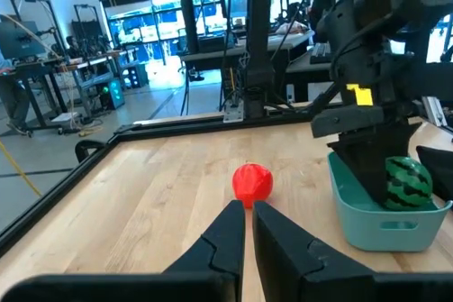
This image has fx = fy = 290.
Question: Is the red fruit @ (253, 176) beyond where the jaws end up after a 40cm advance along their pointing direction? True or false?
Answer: false

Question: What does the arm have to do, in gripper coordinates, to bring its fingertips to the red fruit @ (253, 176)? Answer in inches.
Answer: right: 1.3in / down: 4.0in / forward: 11.3in

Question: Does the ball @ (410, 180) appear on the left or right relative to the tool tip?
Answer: right

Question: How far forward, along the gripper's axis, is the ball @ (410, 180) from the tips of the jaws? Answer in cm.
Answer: 17.1cm

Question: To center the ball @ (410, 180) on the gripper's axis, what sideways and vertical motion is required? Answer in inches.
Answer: right: 7.0in / down: 2.3in

